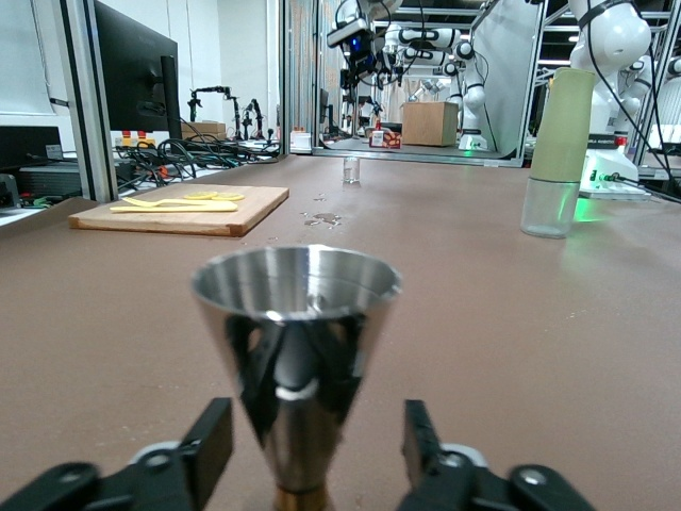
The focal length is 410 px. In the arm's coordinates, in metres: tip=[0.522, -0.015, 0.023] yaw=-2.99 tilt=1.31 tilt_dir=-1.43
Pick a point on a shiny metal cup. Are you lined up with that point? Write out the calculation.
Shiny metal cup: at (299, 373)
Going straight down, the gripper lands at: (318, 415)
Offset right in the image ≈ -0.004 m
Offset up in the image ≈ -0.037 m, after correcting for the viewing angle (in raw pixels, the point is above the landing spot)
Image right, in the arm's axes = (cos(yaw), sin(yaw)) = (cos(-2.99), sin(-2.99)) = (-0.989, -0.151)
Image up, in the arm's axes = (-sin(yaw), cos(yaw)) = (0.151, -0.989)
Move = offset right × image right + offset up × image up = -0.004 × (-0.989, -0.151) + (-0.037) × (0.151, -0.989) = (-0.002, 0.037) m
New position = tip + move = (0.522, -0.015) + (-0.002, 0.037) = (0.520, 0.022) m
Length of the move = √((-0.002)² + 0.037²) = 0.037 m
Lined up (within 0.02 m)? 0.037 ≥ 0.02, so no
